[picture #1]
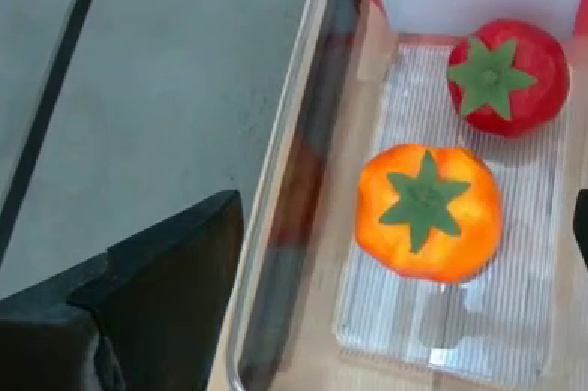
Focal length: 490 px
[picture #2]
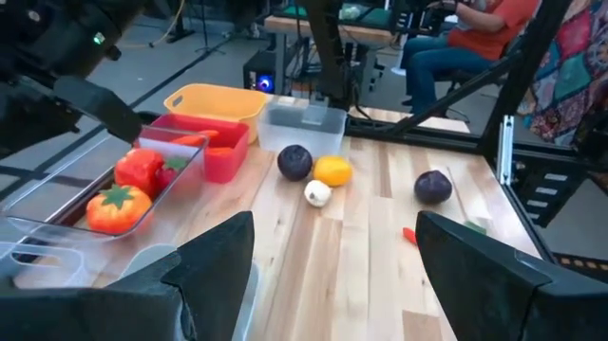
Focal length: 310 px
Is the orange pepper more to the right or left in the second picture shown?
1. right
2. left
2. left
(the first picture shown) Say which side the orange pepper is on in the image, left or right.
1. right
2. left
1. right
